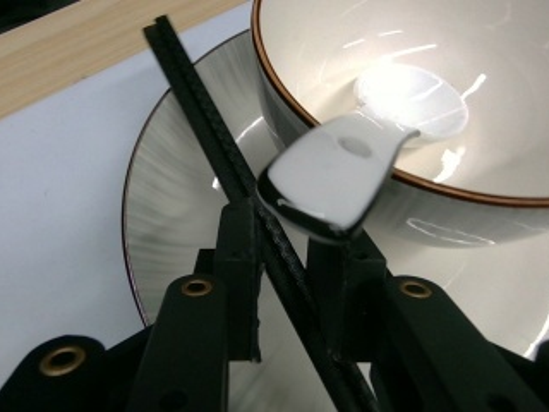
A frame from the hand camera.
Compare the depth of the spot at pixel (55, 225) and the chopsticks at (213, 129); which is closer to the camera?
=> chopsticks at (213, 129)
which one closer to camera, the spot at pixel (7, 359) or the spot at pixel (431, 227)?
=> spot at pixel (431, 227)
Estimate how far from the lens the spot at pixel (500, 139) is. Give it in millimeters. Just the number.
=> 136
What's the z-distance of the spot at pixel (282, 352) from the camera? Give it in millimeters. Just the number.
=> 126
